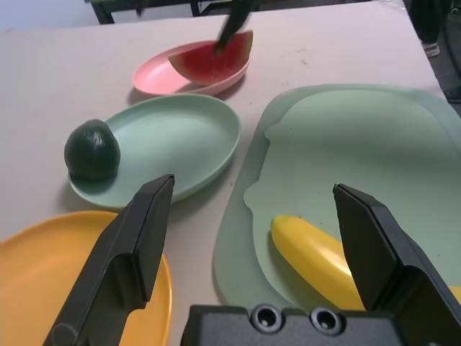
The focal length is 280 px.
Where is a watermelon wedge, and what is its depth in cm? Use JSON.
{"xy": [205, 68], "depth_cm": 41.0}
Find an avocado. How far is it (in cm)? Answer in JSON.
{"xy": [91, 149], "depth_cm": 29.5}
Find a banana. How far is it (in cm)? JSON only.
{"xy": [310, 249], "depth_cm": 19.1}
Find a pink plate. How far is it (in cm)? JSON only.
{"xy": [155, 78], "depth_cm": 49.4}
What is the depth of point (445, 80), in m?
1.793
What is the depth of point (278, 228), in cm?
21.7
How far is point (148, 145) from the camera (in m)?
0.354
